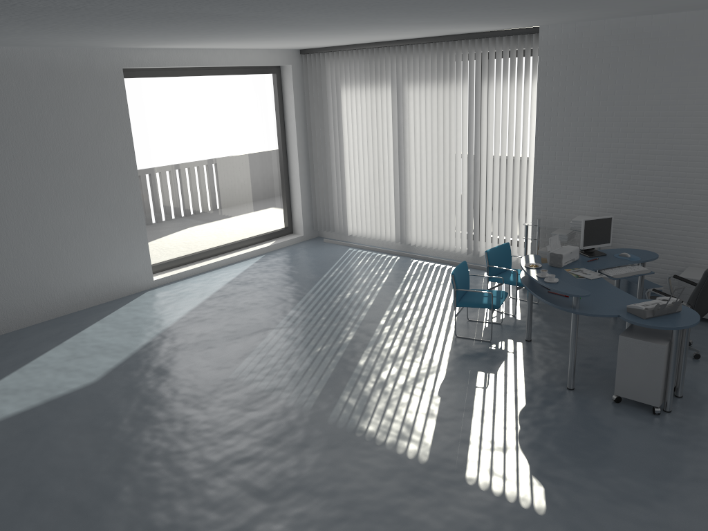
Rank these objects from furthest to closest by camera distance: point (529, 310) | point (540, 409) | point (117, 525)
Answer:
point (529, 310), point (540, 409), point (117, 525)

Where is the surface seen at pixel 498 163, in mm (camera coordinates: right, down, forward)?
(1970, -1394, 8378)

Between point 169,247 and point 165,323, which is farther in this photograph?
point 169,247

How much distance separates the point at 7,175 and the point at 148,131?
2.11 m

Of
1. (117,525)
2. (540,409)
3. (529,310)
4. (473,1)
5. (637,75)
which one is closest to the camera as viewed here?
(117,525)

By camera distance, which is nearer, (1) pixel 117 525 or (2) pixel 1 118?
(1) pixel 117 525

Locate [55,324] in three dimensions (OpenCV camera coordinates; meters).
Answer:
(-3.63, 0.72, 7.45)

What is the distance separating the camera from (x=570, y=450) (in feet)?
14.8

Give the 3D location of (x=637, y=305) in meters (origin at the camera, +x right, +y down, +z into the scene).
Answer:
(2.27, 0.32, 4.91)

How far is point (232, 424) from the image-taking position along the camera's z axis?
5057mm

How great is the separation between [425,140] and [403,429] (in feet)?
17.4

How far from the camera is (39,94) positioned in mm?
7115

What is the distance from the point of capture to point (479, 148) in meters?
8.53

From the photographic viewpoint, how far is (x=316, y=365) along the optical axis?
19.8 feet

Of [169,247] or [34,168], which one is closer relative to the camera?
[34,168]

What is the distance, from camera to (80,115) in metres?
7.52

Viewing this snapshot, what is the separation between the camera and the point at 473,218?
30.7ft

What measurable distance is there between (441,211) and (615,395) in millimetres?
4541

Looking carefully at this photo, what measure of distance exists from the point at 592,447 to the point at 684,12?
4.73 meters

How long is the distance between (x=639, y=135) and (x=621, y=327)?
2.21 metres

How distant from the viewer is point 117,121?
789cm

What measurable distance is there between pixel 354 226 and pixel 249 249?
1776 millimetres

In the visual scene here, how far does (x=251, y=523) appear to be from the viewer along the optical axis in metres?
3.91
